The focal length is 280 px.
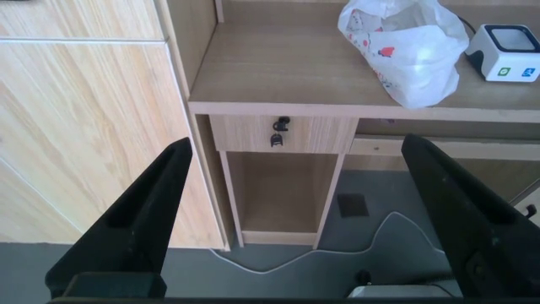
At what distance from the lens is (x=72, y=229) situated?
0.909 m

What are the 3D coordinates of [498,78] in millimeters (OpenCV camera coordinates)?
(445, -157, 532)

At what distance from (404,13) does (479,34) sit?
0.160 m

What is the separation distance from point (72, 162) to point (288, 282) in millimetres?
743

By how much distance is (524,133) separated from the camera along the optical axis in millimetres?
571

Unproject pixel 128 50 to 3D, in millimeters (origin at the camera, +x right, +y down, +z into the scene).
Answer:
(-217, -167, 422)

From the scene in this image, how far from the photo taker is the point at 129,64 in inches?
17.36

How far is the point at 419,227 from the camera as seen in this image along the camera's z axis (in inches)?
42.16

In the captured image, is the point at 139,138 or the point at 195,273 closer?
the point at 139,138

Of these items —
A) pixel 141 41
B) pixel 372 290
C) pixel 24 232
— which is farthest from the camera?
pixel 24 232

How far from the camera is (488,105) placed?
19.52 inches

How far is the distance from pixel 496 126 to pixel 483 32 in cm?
19.2

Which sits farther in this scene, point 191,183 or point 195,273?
point 195,273

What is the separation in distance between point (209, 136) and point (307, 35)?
33.1cm

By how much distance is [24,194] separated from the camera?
0.757 meters

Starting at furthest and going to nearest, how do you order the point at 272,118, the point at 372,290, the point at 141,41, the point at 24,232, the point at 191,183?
the point at 24,232
the point at 372,290
the point at 191,183
the point at 272,118
the point at 141,41

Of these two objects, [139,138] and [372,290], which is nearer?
[139,138]

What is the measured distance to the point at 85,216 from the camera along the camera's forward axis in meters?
0.827

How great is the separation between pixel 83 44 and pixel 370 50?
18.45 inches

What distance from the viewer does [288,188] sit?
105.2 centimetres

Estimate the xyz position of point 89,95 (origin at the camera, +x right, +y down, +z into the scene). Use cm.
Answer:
(-32.0, -11.3, 48.8)

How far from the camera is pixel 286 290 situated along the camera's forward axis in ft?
3.091

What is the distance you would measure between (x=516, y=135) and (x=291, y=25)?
0.553 metres
